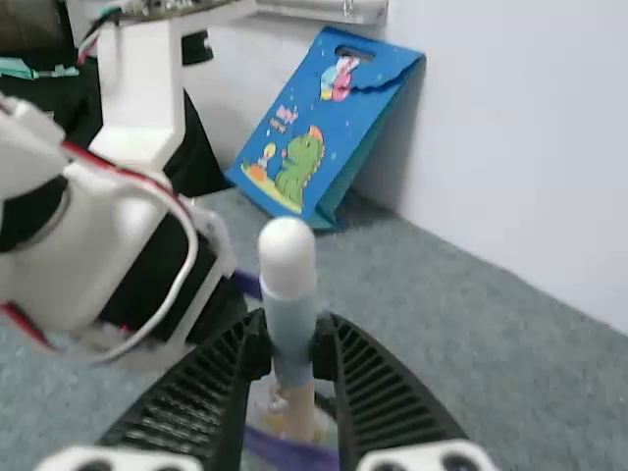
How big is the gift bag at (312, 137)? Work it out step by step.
Real span ≈ 25.7 cm
Opposite edges: (273, 215), (364, 38)
Span in the image = √((364 - 273)² + (215 - 38)²) = 199 px
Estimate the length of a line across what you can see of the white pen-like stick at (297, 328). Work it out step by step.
Real span ≈ 1.2 cm
Opposite edges: (269, 330), (314, 328)
Span in the image = √((314 - 269)² + (330 - 328)²) = 45 px
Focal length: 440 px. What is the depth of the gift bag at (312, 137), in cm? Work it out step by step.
Distance = focal length · real span / span in the image = 440 · 25.7 / 199 = 56.8 cm
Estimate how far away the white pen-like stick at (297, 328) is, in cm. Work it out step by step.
Distance = focal length · real span / span in the image = 440 · 1.2 / 45 = 11.7 cm
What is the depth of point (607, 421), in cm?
33.6
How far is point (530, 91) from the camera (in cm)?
43.8
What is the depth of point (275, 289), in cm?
10.7
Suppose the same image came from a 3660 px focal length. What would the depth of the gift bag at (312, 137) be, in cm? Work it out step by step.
Distance = focal length · real span / span in the image = 3660 · 25.7 / 199 = 472.7 cm
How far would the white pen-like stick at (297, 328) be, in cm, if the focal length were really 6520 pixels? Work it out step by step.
Distance = focal length · real span / span in the image = 6520 · 1.2 / 45 = 173.9 cm
